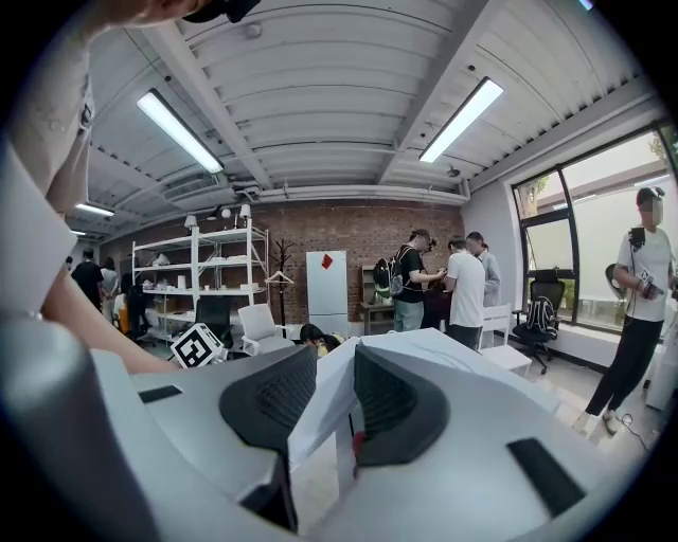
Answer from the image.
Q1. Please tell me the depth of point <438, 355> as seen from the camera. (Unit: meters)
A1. 0.346 m

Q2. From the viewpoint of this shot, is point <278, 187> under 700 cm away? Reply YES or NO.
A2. YES

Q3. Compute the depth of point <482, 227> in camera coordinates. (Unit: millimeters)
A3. 2505 mm

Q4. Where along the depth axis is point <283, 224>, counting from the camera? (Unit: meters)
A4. 2.776 m

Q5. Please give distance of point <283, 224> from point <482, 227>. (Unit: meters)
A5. 3.869 m

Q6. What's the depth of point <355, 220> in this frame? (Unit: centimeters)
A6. 283.7 cm

